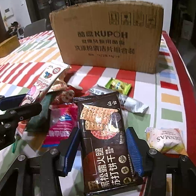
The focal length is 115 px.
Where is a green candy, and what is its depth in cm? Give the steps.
Location: (118, 86)
Endpoints: (107, 82), (130, 90)
Size in pixels = sqrt((130 - 107)^2 + (90 - 82)^2) = 24 px
True size: about 4.6 cm
Depth = focal length * true size / size in pixels = 115 * 4.6 / 24 = 22.0 cm
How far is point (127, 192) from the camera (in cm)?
10.3
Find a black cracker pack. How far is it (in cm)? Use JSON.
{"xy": [101, 119], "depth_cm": 12.5}
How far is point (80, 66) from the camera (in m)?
0.279
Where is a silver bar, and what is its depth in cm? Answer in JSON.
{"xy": [130, 103], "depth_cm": 17.1}
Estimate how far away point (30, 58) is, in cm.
37.5
